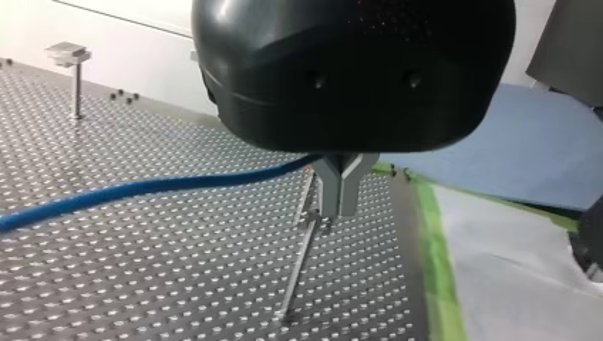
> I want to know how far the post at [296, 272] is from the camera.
15.6 inches
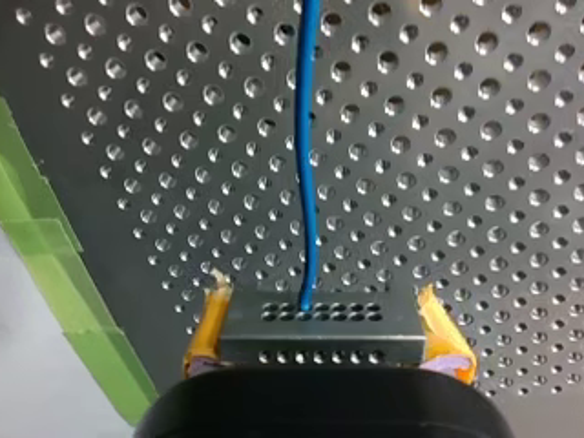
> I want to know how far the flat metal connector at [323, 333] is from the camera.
4.3 inches
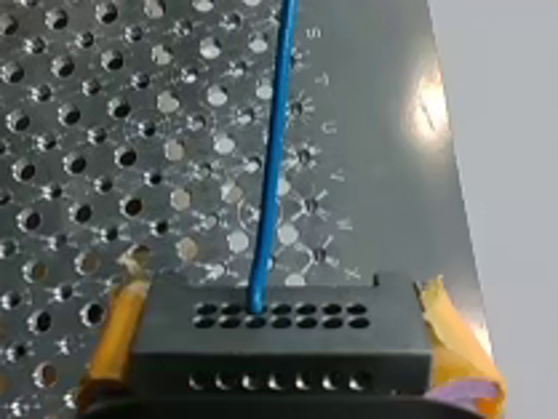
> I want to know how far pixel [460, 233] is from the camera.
12.7 inches
